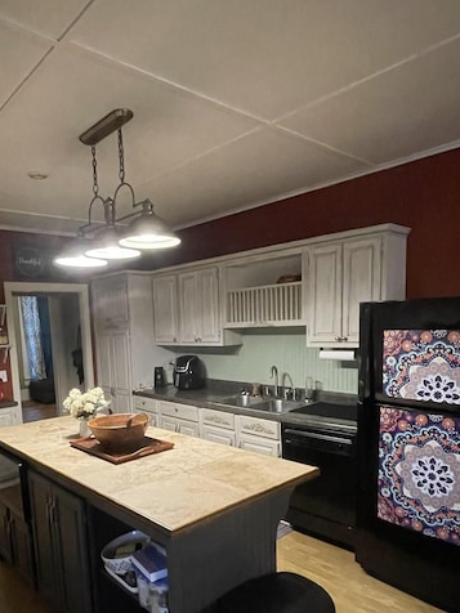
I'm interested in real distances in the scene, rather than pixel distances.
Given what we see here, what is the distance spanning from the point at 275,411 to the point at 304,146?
2.01m

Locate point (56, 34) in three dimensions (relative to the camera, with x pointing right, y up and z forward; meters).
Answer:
(-0.65, 0.96, 1.79)

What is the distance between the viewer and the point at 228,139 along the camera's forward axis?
2.90 meters

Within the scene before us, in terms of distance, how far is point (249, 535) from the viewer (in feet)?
5.36

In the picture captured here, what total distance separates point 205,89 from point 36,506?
225 centimetres

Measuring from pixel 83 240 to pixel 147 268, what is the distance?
315cm

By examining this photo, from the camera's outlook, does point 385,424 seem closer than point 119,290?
Yes

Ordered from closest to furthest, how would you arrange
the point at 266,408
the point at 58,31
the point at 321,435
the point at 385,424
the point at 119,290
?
1. the point at 58,31
2. the point at 385,424
3. the point at 321,435
4. the point at 266,408
5. the point at 119,290

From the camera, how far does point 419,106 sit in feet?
8.69

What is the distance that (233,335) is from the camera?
4.39 metres

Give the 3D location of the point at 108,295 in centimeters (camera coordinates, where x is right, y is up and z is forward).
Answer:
(-138, 8, 508)

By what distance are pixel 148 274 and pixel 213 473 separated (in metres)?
3.33

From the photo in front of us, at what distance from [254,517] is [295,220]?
9.56 feet

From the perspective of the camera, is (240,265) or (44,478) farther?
(240,265)

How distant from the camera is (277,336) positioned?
13.7 ft

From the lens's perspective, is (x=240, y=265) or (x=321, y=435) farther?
(x=240, y=265)

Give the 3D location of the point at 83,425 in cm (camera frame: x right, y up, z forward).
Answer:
(-90, -74, 260)

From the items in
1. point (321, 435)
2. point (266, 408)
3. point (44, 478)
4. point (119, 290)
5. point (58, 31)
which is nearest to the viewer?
point (58, 31)

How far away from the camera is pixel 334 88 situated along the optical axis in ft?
7.79

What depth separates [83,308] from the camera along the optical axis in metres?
5.28

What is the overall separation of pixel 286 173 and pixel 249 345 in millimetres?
1591

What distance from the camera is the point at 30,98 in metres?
2.19

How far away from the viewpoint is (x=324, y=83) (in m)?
2.32
